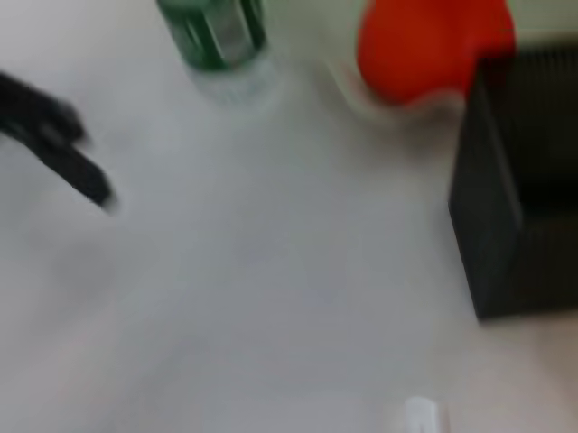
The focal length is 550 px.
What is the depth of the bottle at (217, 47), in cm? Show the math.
Real span ≈ 5.3 cm
Endpoints: (180, 54), (266, 39)
Apparent span = sqrt((266 - 180)^2 + (54 - 39)^2) = 87 px
Distance = focal length * real span / apparent span = 550 * 5.3 / 87 = 33.5 cm
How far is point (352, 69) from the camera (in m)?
0.33
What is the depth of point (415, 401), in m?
0.27
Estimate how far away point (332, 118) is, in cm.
34.9
